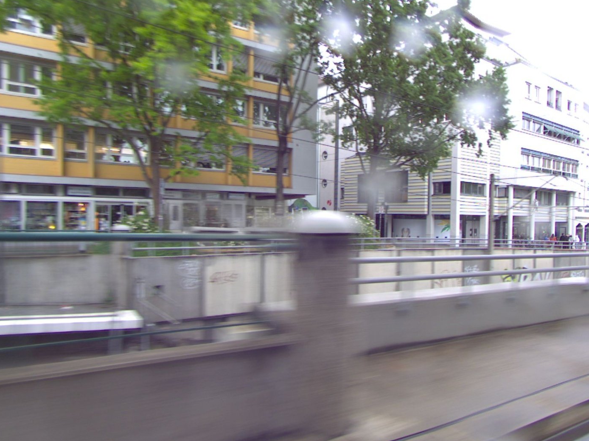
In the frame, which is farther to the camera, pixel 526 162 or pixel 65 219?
pixel 526 162

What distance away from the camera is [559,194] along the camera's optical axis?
4919 cm

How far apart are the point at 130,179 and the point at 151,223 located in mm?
6144

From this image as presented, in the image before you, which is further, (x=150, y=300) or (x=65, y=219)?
(x=65, y=219)

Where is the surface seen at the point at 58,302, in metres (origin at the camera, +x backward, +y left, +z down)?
(-11.31, 6.36, 2.11)

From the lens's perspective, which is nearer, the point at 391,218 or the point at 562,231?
the point at 391,218

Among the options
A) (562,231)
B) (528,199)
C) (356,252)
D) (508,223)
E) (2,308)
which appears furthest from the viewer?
(562,231)

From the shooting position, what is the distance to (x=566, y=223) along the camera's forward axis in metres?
49.4

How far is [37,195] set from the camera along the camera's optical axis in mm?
23955

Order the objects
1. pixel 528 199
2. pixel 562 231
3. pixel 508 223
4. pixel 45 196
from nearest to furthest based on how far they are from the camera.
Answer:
1. pixel 45 196
2. pixel 508 223
3. pixel 528 199
4. pixel 562 231

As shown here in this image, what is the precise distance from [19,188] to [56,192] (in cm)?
183

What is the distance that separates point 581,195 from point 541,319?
5609cm

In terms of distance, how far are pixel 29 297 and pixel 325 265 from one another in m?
11.2

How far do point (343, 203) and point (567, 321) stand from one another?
39766 millimetres

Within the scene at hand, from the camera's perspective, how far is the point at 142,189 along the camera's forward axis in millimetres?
27326

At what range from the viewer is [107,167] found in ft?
84.7

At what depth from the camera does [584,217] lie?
2112 inches

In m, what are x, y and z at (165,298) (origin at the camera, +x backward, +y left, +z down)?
(-11.73, 3.62, 2.11)

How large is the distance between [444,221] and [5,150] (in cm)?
3522

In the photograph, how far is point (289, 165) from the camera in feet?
106

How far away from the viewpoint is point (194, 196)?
29.4 meters

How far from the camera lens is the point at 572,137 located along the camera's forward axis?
4709cm

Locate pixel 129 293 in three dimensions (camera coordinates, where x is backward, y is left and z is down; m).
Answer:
(-11.31, 4.46, 1.89)
